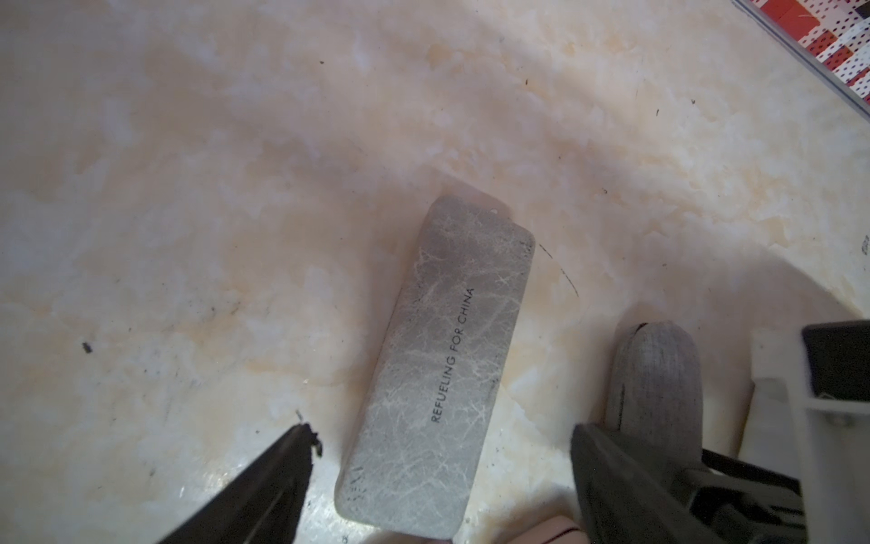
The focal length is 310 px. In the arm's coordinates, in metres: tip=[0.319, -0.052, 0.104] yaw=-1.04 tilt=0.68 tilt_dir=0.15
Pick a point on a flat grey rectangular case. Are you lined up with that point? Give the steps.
Flat grey rectangular case: pixel (442, 358)
Going straight down, the gripper lands at: (404, 397)
Gap right in the image ~ 0.020 m
Gap up in the image ~ 0.016 m
Image right, in the arm's axes = (cos(yaw), sin(yaw)) = (cos(-1.04), sin(-1.04)) = (0.506, -0.862)
Image up, in the arm's axes = (-sin(yaw), cos(yaw)) = (0.862, 0.506)
Move = gap right * image right + gap up * image up = 0.020 * (0.506, -0.862) + 0.016 * (0.862, 0.506) = (0.024, -0.009) m
Goal = tip + move = (0.319, -0.052) + (0.024, -0.009) = (0.343, -0.061) m
Distance to move = sqrt(0.024**2 + (-0.009)**2) = 0.026 m
Lined up (within 0.02 m)? 0.026 >= 0.02, so no
